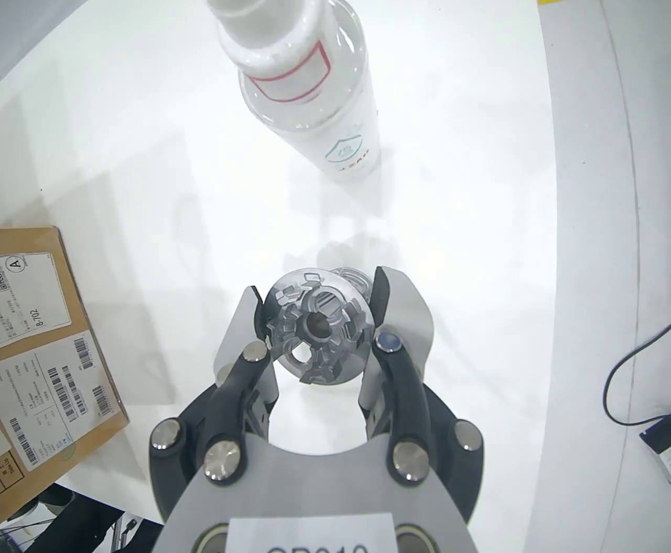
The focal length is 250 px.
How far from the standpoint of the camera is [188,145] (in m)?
0.19

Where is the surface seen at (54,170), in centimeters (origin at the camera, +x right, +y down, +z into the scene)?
(-26.4, -10.0, 23.3)

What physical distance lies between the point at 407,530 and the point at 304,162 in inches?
6.82

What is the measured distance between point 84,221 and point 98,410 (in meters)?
0.19

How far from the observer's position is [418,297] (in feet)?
0.33

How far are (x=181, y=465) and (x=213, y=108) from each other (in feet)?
0.67

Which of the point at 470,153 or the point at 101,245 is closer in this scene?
the point at 470,153

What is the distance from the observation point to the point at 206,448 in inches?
2.34

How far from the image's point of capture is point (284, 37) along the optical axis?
0.05m

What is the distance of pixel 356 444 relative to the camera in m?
0.20

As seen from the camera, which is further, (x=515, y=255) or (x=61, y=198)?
(x=61, y=198)

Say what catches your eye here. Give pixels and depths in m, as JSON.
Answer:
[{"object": "shiny metal disc", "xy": [320, 332], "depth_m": 0.105}]

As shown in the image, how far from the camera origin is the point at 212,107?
176mm

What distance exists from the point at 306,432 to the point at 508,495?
160 mm

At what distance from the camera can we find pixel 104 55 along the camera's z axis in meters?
0.19

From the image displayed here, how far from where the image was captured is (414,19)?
5.21 inches

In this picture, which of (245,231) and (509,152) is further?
(245,231)

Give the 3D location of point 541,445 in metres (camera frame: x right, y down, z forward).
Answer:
(0.147, 0.117, 0.159)
